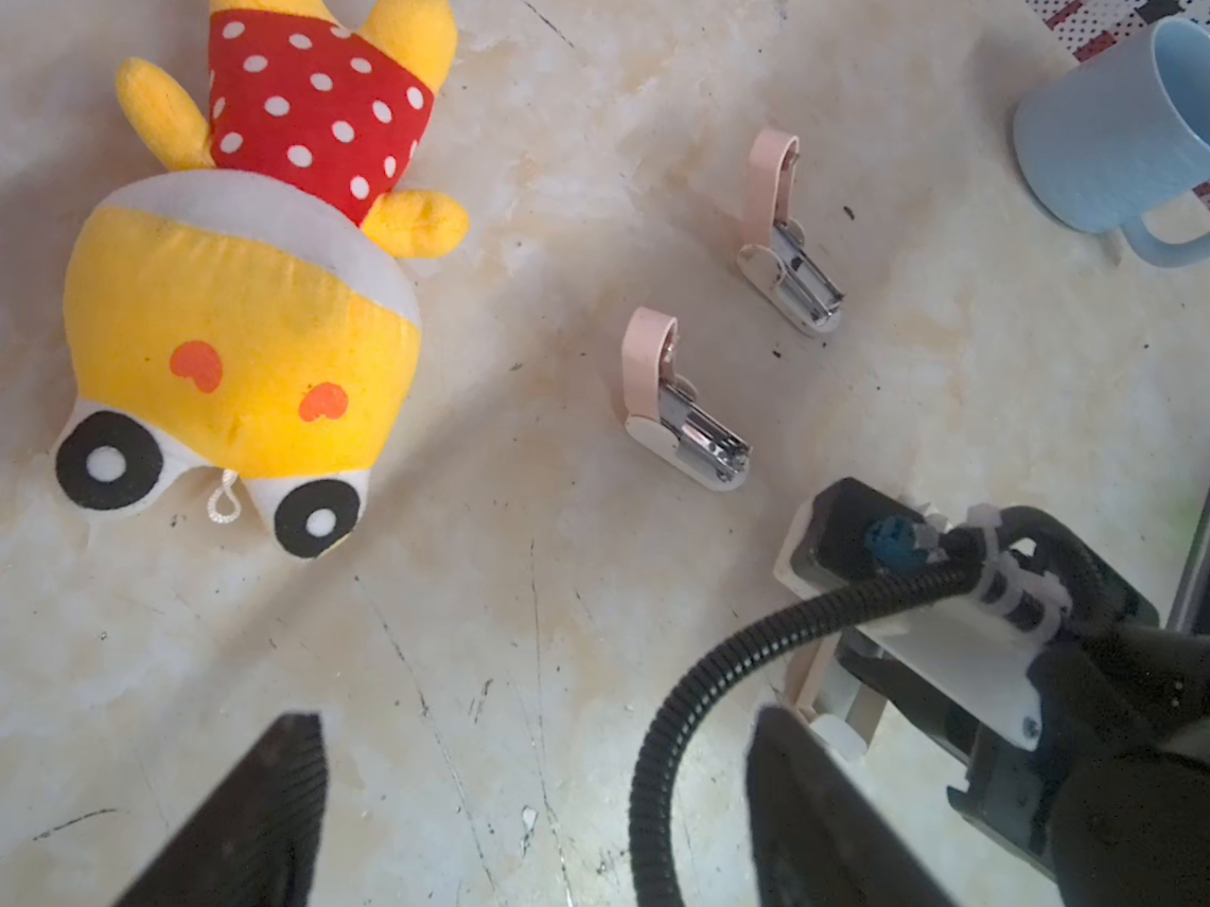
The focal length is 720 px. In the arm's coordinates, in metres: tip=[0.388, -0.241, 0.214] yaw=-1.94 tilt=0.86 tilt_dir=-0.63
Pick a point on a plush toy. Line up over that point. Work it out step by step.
Plush toy: pixel (239, 289)
Going straight down, the gripper lands at: (377, 676)
Gap right in the picture ≈ -0.057 m
Gap up in the picture ≈ 0.108 m
Picture right, in the arm's axes = (cos(yaw), sin(yaw)) = (cos(-1.94), sin(-1.94)) = (-0.361, -0.933)
Picture up, in the arm's axes = (-sin(yaw), cos(yaw)) = (0.933, -0.361)
Move = gap right × picture right + gap up × picture up = -0.057 × (-0.361, -0.933) + 0.108 × (0.933, -0.361) = (0.121, 0.014) m
Target = tip + move = (0.388, -0.241) + (0.121, 0.014) = (0.509, -0.227) m
Length of the move = √(0.121² + 0.014²) = 0.122 m
Lined up before the move (within 0.02 m)? 0.122 ≥ 0.02, so no
